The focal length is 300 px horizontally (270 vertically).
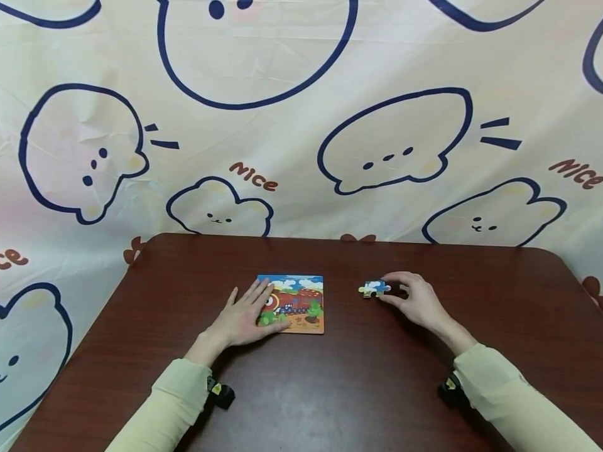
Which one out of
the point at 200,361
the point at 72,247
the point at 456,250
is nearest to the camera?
the point at 200,361

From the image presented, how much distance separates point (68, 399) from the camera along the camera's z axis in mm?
465

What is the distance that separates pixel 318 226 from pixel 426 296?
0.297 meters

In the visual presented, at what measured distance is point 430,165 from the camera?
2.008 feet

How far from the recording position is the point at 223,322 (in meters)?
0.529

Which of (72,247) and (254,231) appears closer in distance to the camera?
(72,247)

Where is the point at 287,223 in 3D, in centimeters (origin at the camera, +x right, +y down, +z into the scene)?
(-3.6, -0.7, 72.8)

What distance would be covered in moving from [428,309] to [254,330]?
30.2cm

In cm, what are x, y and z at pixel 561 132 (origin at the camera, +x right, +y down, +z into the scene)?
(43.2, -17.4, 53.4)

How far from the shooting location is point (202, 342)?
0.486 metres

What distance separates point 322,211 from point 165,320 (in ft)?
1.374

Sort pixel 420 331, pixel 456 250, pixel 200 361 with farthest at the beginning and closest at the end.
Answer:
pixel 456 250
pixel 420 331
pixel 200 361

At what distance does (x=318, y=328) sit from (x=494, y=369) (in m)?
0.275

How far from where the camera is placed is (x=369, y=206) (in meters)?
0.693

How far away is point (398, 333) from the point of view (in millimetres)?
580

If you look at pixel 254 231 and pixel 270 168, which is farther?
pixel 254 231

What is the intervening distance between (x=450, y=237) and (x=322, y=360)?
1.425ft

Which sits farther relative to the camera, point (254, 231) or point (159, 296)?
point (254, 231)

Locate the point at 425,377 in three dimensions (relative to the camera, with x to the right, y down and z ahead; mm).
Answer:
(206, 282, 518)

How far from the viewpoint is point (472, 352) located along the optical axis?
0.446 meters

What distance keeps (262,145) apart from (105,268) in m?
0.433

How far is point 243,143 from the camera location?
0.551 meters

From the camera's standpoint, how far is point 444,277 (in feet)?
2.204
